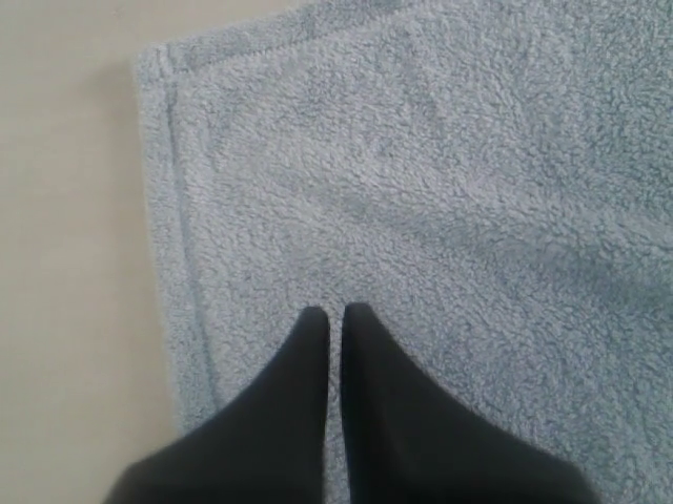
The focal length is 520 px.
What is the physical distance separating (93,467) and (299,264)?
0.12m

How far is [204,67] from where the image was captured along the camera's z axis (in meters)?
0.24

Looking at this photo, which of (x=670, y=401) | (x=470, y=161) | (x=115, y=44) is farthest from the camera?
(x=115, y=44)

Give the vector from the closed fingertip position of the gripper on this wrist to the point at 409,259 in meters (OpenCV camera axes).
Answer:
(0.028, -0.020, 0.082)

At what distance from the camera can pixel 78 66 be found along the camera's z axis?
26.3 centimetres

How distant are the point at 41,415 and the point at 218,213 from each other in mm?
118

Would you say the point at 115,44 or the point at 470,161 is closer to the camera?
the point at 470,161

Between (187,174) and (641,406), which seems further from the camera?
(187,174)

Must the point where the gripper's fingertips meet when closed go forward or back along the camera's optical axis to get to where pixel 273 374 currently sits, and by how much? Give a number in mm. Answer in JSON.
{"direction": "back", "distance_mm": 36}

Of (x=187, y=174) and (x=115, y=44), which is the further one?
(x=115, y=44)

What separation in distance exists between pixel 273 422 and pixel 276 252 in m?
0.15

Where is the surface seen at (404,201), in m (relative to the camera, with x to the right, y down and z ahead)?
(0.028, -0.011, 0.207)

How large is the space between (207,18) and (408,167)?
0.408 feet

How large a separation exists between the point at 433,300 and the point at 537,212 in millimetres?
51

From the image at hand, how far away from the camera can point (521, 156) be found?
7.84 inches

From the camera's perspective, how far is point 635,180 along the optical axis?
0.618 feet

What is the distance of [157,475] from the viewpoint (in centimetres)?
5.2

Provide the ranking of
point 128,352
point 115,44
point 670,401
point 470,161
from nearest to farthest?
point 670,401, point 470,161, point 128,352, point 115,44

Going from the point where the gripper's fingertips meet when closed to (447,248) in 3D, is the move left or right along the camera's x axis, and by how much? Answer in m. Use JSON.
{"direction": "right", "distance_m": 0.042}

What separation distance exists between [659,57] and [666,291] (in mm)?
87

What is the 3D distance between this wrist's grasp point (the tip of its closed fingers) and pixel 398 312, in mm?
82

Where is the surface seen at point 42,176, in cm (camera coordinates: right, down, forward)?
(-14.2, -2.5, 25.5)

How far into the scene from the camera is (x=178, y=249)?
0.23 m

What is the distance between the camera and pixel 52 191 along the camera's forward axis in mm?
252

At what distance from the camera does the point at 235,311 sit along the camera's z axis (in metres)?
0.21

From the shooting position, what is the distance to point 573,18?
204 mm

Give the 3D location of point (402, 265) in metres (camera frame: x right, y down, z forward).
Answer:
(0.026, 0.014, 0.202)
